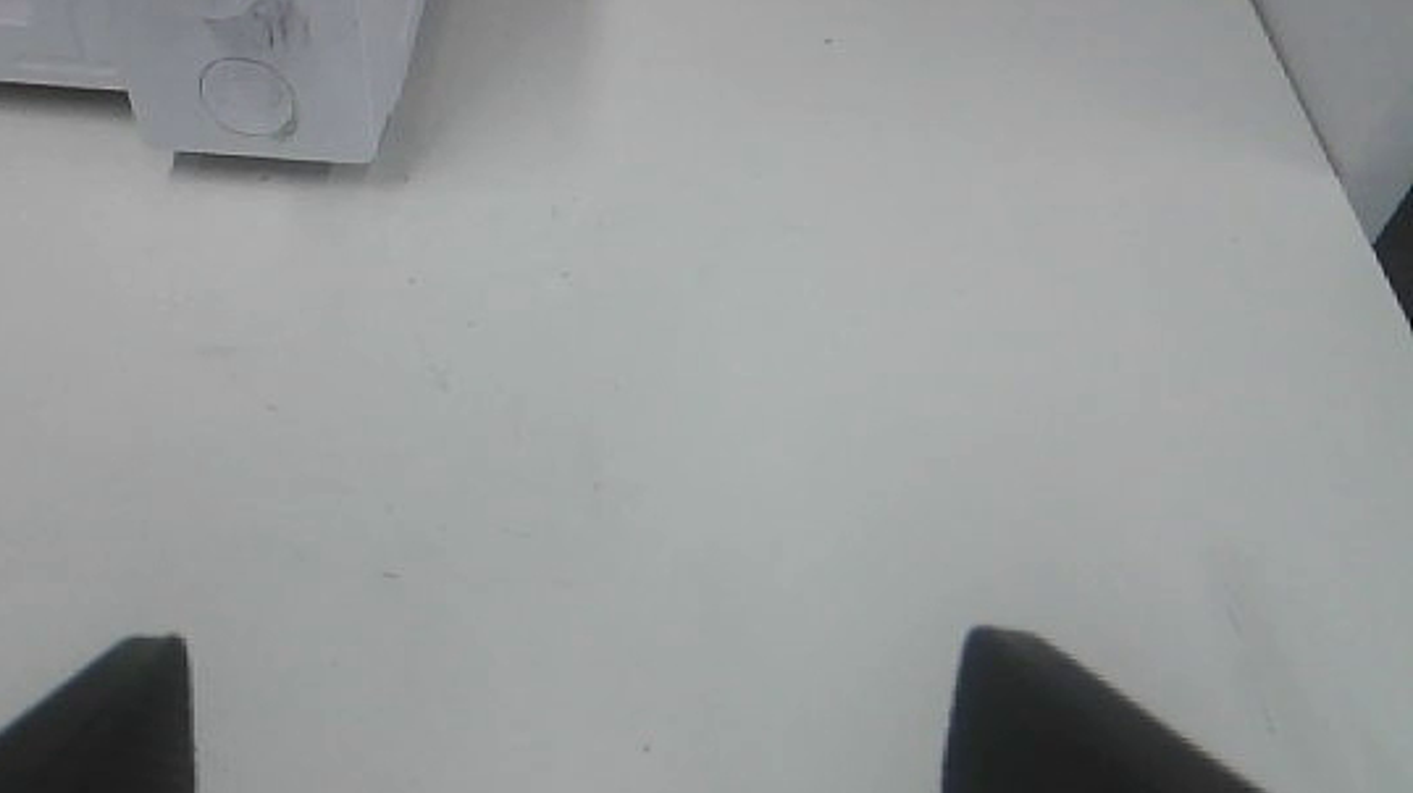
### Is the breadth of the round button at column 248, row 95 smaller than 1 centimeter?
No.

### What is the distance between the camera and the round button at column 248, row 95?
49.7 centimeters.

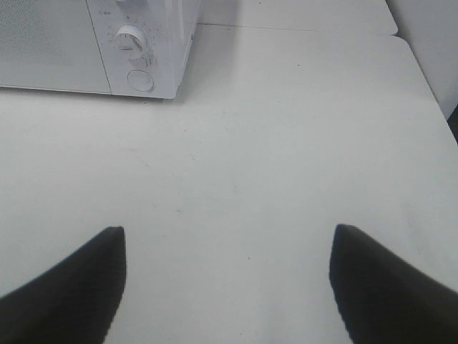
### What is the distance between the camera and the round button at column 140, row 80?
49.9 centimeters.

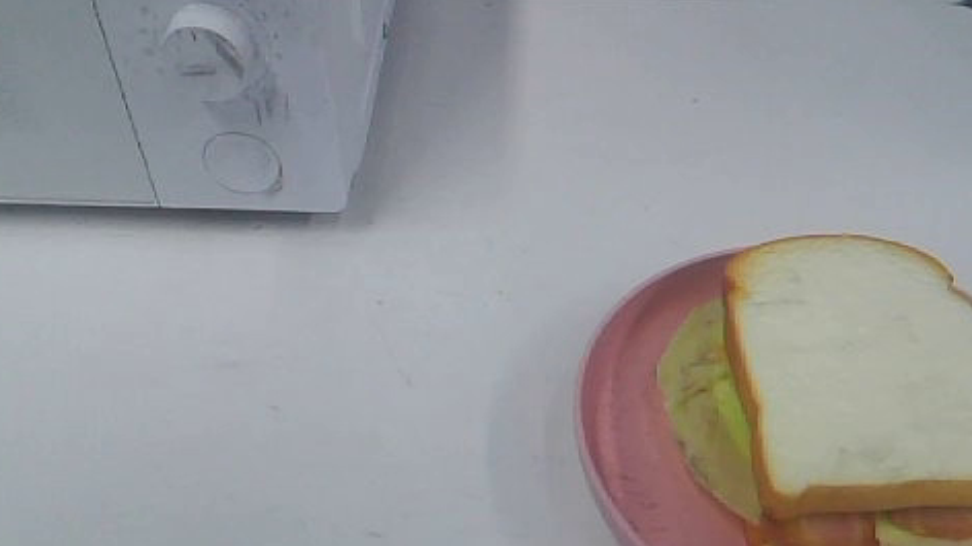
### What is the distance between the camera and the sandwich at column 847, row 411?
39.2 centimeters.

